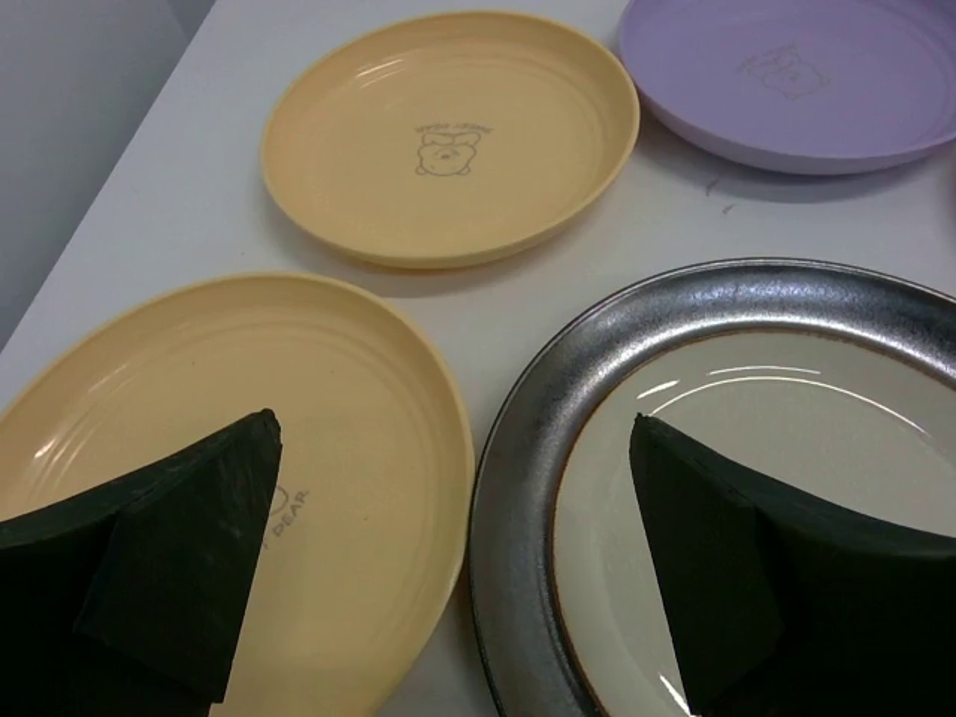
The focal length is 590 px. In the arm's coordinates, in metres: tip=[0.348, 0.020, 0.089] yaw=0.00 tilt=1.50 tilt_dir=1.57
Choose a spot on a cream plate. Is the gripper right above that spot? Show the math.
Cream plate: pixel (831, 417)
Spot straight below the gripper: (479, 513)
Gap right in the picture ≈ 0.135 m
Gap up in the picture ≈ 0.039 m
Picture right, in the arm's axes = (cos(yaw), sin(yaw)) = (cos(0.00), sin(0.00)) = (1.000, 0.000)
Picture up, in the arm's axes = (-sin(yaw), cos(yaw)) = (0.000, 1.000)
Move = gap right × picture right + gap up × picture up = 0.135 × (1.000, 0.000) + 0.039 × (0.000, 1.000) = (0.135, 0.039) m
Goal = tip + move = (0.348, 0.020) + (0.135, 0.039) = (0.483, 0.059) m
Length of the move = √(0.135² + 0.039²) = 0.141 m
Lined up (within 0.02 m)? 0.141 ≥ 0.02, so no
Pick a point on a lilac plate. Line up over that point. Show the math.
Lilac plate: pixel (784, 85)
Spot straight below the gripper: (479, 513)
Gap right in the picture ≈ 0.175 m
Gap up in the picture ≈ 0.241 m
Picture right, in the arm's axes = (cos(yaw), sin(yaw)) = (cos(0.00), sin(0.00)) = (1.000, 0.000)
Picture up, in the arm's axes = (-sin(yaw), cos(yaw)) = (0.000, 1.000)
Move = gap right × picture right + gap up × picture up = 0.175 × (1.000, 0.000) + 0.241 × (0.000, 1.000) = (0.175, 0.241) m
Goal = tip + move = (0.348, 0.020) + (0.175, 0.241) = (0.523, 0.261) m
Length of the move = √(0.175² + 0.241²) = 0.298 m
Lined up before moving (within 0.02 m)? 0.298 ≥ 0.02, so no
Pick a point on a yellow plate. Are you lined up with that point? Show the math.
Yellow plate: pixel (445, 141)
Spot straight below the gripper: (479, 513)
Gap right in the picture ≈ -0.017 m
Gap up in the picture ≈ 0.220 m
Picture right, in the arm's axes = (cos(yaw), sin(yaw)) = (cos(0.00), sin(0.00)) = (1.000, 0.000)
Picture up, in the arm's axes = (-sin(yaw), cos(yaw)) = (0.000, 1.000)
Move = gap right × picture right + gap up × picture up = -0.017 × (1.000, 0.000) + 0.220 × (0.000, 1.000) = (-0.017, 0.220) m
Goal = tip + move = (0.348, 0.020) + (-0.017, 0.220) = (0.331, 0.240) m
Length of the move = √((-0.017)² + 0.220²) = 0.221 m
Lined up (within 0.02 m)? 0.221 ≥ 0.02, so no
